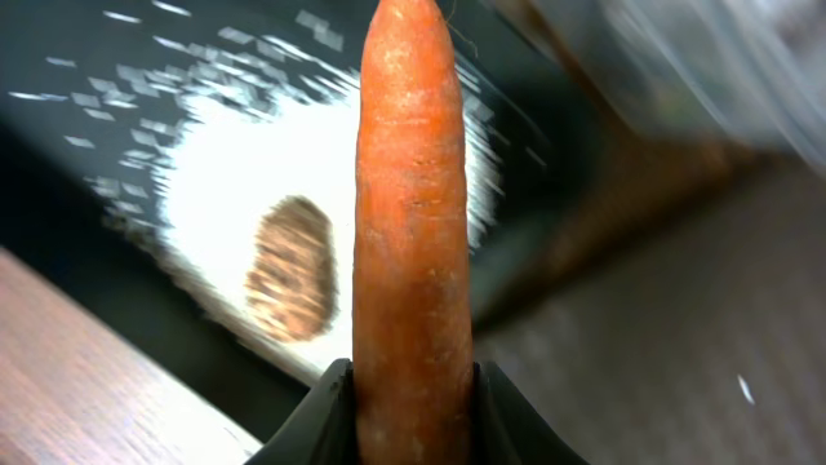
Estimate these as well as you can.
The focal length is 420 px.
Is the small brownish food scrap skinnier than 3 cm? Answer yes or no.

No.

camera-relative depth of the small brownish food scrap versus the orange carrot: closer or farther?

farther

